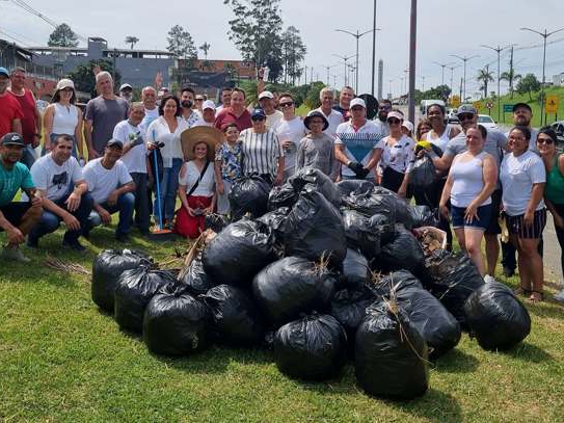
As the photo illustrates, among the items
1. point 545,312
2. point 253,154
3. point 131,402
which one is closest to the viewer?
point 131,402

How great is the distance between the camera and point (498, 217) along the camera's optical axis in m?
6.14

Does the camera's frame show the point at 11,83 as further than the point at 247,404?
Yes

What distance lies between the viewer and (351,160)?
7.30 meters

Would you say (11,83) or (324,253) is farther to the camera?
(11,83)

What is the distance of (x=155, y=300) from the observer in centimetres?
420

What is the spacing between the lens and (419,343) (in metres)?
3.63

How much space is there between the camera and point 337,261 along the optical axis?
4.40 meters

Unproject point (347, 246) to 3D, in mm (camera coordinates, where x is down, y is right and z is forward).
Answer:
(274, 508, 4801)

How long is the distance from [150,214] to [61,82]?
2072 mm

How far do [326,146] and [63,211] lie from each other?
2974 millimetres

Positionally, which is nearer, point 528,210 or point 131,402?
point 131,402

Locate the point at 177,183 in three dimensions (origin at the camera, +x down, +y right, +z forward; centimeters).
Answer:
(-37, -138, 809)

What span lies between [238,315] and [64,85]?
4.95 metres

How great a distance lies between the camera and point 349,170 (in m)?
7.30

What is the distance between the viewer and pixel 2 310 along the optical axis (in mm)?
4758

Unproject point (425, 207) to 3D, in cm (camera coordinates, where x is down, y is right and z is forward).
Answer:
(-4, 152, 656)

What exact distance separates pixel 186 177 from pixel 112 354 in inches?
148

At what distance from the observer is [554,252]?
8.22 meters

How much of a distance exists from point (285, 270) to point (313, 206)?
0.56m

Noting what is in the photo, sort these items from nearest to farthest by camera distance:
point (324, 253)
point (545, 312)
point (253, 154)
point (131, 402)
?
point (131, 402)
point (324, 253)
point (545, 312)
point (253, 154)

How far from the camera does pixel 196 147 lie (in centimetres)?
764

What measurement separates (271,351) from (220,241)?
0.91 meters
